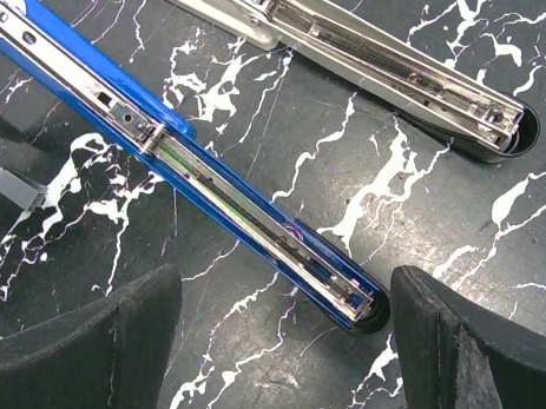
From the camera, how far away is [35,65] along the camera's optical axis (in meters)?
0.273

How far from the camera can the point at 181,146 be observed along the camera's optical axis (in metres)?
0.235

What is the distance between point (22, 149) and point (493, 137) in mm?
254

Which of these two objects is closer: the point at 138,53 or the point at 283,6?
the point at 283,6

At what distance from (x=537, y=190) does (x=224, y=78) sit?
173mm

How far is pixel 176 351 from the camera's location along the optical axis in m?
0.246

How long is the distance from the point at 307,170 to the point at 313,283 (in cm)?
6.4

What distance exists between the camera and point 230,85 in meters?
0.257

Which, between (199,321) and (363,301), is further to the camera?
(199,321)

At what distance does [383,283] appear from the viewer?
22.9 centimetres

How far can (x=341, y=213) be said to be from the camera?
23.8 cm

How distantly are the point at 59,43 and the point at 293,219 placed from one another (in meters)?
0.151

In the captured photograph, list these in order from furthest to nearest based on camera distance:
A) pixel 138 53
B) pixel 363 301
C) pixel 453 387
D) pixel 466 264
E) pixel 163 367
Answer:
pixel 138 53, pixel 466 264, pixel 363 301, pixel 163 367, pixel 453 387

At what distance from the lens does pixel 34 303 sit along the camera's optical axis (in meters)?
0.264

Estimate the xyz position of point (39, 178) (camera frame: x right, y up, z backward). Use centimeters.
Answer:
(-13.1, 1.4, -27.3)

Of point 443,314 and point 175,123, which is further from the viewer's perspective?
point 175,123

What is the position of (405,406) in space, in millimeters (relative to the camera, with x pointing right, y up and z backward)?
(65, -100, -220)

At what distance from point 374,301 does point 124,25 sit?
0.678 ft

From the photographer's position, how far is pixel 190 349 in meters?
0.244

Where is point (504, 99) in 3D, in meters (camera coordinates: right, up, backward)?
(0.104, 0.047, -0.202)

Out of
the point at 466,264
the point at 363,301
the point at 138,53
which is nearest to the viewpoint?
the point at 363,301

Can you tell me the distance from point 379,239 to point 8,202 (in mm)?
209

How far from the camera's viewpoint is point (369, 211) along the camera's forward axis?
0.235 m
